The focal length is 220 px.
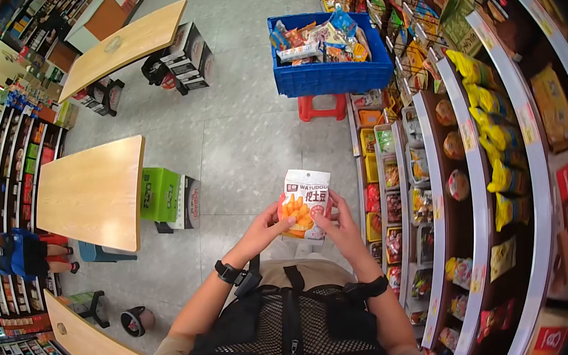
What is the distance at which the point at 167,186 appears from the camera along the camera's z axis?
50.12 inches

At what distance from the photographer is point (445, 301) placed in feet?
1.559

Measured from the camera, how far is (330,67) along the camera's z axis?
36.43 inches

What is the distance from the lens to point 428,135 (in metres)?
0.605

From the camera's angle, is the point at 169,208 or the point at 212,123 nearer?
the point at 169,208

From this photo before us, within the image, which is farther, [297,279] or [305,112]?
[305,112]

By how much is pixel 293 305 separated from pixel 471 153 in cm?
52.8

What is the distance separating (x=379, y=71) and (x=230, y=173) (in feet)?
4.164

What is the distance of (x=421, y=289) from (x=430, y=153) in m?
0.514

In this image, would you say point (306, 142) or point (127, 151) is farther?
point (306, 142)

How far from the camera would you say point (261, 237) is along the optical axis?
0.434m

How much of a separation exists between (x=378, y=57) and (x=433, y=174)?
0.713 m

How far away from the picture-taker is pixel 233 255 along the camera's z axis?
420mm

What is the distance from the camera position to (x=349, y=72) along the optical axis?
0.965m

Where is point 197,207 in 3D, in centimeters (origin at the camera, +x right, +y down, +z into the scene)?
(-65.4, 22.5, 157.1)

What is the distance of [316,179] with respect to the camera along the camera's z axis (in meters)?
0.449

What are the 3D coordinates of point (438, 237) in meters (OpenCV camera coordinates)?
(0.488, 0.182, 0.550)

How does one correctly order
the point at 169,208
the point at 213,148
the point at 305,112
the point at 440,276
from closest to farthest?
the point at 440,276, the point at 169,208, the point at 305,112, the point at 213,148

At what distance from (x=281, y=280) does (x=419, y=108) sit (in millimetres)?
693

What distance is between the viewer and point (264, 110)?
5.680 ft

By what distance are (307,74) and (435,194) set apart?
2.468 ft

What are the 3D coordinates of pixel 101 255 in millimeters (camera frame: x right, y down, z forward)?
(-1489, 639, 1260)

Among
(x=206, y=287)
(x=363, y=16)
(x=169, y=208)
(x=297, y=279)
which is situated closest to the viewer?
(x=206, y=287)
